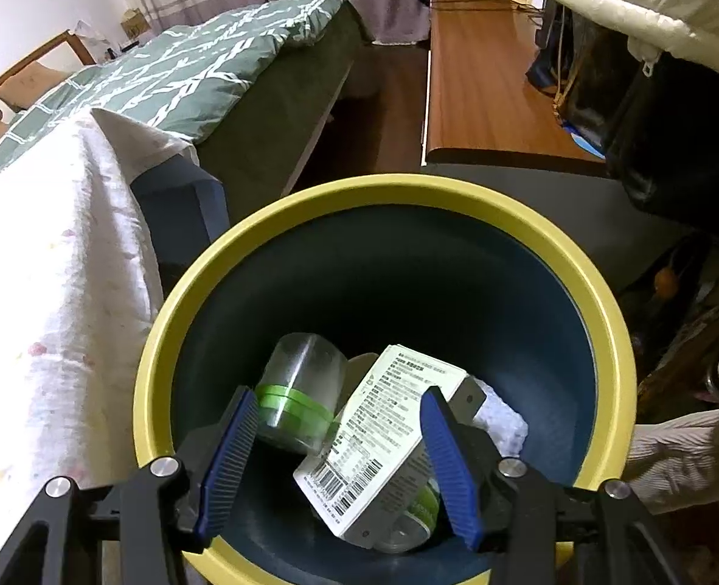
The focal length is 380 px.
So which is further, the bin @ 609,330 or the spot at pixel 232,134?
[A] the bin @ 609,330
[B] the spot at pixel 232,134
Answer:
[B] the spot at pixel 232,134
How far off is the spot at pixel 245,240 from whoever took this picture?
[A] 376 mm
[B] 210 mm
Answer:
[B] 210 mm
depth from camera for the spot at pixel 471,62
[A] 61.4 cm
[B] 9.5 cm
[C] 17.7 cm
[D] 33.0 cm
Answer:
[A] 61.4 cm
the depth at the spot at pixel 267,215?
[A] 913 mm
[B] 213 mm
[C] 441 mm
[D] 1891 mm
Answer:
[B] 213 mm
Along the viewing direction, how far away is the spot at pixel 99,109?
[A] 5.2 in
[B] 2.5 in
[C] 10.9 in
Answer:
[C] 10.9 in
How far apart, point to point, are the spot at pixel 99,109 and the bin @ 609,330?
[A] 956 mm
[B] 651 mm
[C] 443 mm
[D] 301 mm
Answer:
[C] 443 mm
